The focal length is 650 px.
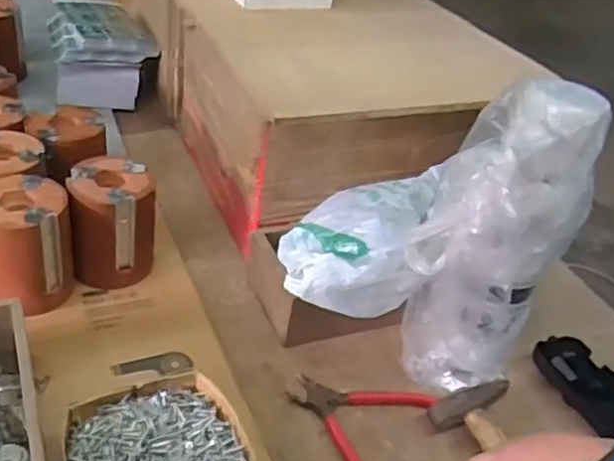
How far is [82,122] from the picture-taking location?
2.157 ft

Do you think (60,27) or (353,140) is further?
(60,27)

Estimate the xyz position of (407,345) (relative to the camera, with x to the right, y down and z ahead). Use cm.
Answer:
(9.0, 10.3, 59.2)

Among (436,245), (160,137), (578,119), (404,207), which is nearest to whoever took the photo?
(578,119)

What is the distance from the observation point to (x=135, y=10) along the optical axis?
0.986 metres

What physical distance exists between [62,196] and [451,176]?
0.324m

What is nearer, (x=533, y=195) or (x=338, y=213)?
(x=533, y=195)

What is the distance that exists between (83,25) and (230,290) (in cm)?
46.0

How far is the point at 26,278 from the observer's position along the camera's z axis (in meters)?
0.544

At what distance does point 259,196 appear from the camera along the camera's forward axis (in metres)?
0.628

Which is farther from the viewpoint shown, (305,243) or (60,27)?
(60,27)

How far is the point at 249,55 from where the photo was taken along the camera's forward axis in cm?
58.6

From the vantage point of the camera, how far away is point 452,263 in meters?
0.514

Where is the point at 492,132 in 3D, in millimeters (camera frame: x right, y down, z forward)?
(139, -73, 503)

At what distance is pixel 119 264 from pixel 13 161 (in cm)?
13.4

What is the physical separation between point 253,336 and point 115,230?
15.9 cm

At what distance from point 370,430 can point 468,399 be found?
0.085 m

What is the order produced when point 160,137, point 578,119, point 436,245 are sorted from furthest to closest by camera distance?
point 160,137, point 436,245, point 578,119

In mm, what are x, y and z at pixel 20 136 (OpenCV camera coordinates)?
(-276, -91, 613)

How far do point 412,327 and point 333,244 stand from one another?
0.102 meters

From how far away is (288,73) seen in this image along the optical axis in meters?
0.561

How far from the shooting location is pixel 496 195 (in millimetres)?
477

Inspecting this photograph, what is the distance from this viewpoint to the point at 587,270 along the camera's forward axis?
6.193 feet
